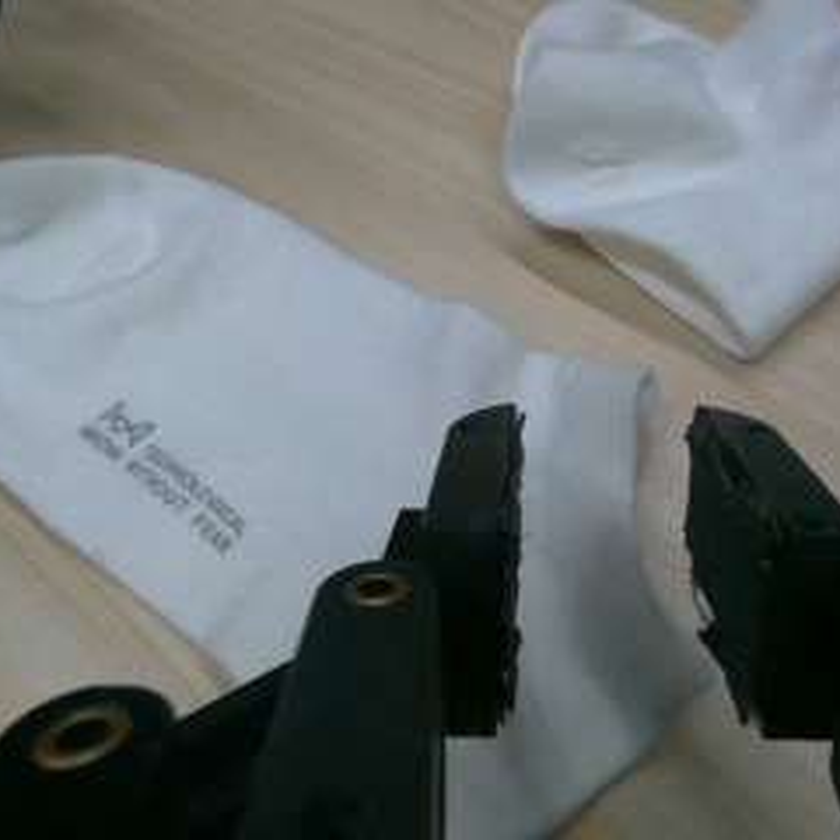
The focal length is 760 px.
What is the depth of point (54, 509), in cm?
14.3
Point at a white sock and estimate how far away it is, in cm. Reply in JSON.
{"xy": [127, 323], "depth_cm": 15.8}
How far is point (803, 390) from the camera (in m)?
0.153
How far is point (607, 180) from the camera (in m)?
0.166
